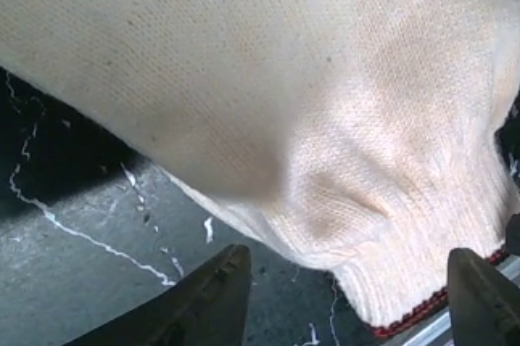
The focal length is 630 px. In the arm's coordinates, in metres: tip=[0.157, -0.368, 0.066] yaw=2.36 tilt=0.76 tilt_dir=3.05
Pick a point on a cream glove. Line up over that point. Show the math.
Cream glove: at (308, 53)
Spot straight below the gripper: (298, 224)
Offset right in the image: about 0.014 m
Offset up in the image: about 0.040 m
Image right, in the arm's axes = (cos(yaw), sin(yaw)) = (cos(2.36), sin(2.36)) = (-0.710, 0.704)
Image up, in the arm's axes = (-sin(yaw), cos(yaw)) = (-0.704, -0.710)
Move = offset right * image right + offset up * image up = 0.014 * (-0.710, 0.704) + 0.040 * (-0.704, -0.710) = (-0.038, -0.019) m
New position = tip + move = (0.157, -0.368) + (-0.038, -0.019) = (0.119, -0.387) m
Length of the move = sqrt((-0.038)^2 + (-0.019)^2) = 0.042 m
Already lined up (within 0.02 m)? 0.042 >= 0.02, so no
